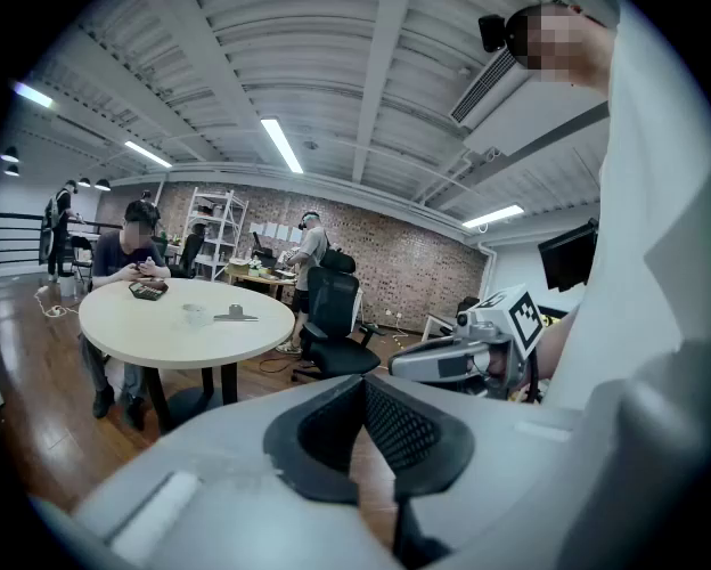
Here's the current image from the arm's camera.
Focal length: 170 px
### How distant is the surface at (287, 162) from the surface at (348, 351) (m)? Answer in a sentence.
The distance is about 2.900 m.

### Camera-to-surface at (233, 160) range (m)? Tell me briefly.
Close to 2.719 m.

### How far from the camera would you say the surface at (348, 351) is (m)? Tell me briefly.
About 1.189 m from the camera.

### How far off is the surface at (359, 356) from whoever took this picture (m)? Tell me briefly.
Approximately 1.166 m.

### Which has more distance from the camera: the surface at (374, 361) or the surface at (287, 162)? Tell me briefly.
Looks like the surface at (287, 162).

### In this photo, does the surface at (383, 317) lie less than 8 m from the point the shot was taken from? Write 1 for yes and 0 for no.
1

